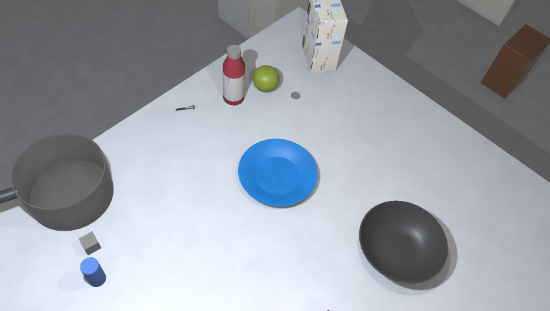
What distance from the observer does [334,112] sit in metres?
1.204

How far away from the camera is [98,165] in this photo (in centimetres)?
106.9

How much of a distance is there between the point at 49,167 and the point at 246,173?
1.342 feet

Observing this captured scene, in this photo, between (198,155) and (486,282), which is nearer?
(486,282)

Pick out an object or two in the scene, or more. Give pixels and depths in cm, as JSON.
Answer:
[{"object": "cube", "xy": [89, 243], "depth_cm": 95.1}, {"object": "bottle", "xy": [233, 76], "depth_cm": 111.0}, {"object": "bowl", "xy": [403, 241], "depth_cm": 102.6}, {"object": "pot", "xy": [61, 181], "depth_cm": 104.4}]

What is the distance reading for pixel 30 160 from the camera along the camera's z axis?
0.999 m

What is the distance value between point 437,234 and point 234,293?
1.355ft

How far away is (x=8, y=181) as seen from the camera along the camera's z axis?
195.7 centimetres

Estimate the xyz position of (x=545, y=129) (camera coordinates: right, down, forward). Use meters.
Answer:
(1.225, -0.116, 2.301)

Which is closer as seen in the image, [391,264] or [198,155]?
[391,264]

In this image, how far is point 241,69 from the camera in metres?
1.104

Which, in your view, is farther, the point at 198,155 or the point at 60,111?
the point at 60,111

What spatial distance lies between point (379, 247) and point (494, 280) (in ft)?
0.758

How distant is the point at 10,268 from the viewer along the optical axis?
941 mm

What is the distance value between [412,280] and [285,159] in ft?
1.192

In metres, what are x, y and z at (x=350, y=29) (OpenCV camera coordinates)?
(0.382, -0.638, 2.572)

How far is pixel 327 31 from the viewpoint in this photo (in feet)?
3.790

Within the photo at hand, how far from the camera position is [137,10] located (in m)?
2.533
